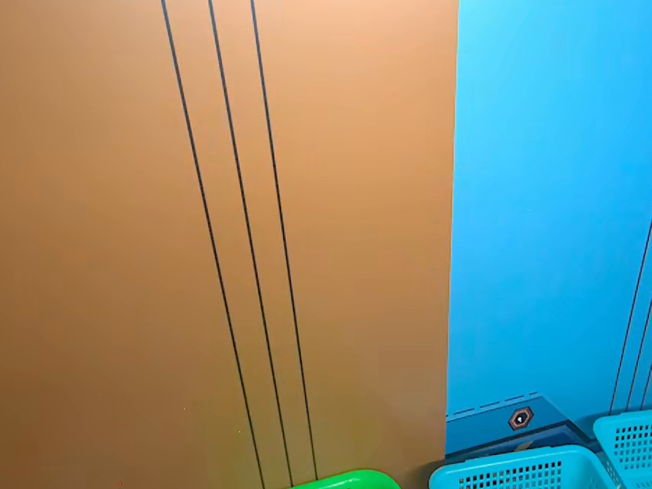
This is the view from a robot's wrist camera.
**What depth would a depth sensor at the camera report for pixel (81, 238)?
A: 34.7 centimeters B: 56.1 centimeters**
B

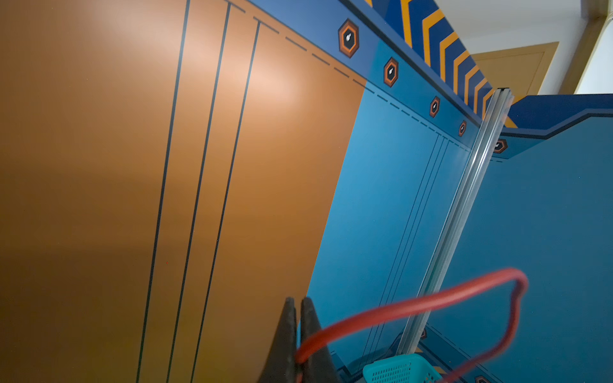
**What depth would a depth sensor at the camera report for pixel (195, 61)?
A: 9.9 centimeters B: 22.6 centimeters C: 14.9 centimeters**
B

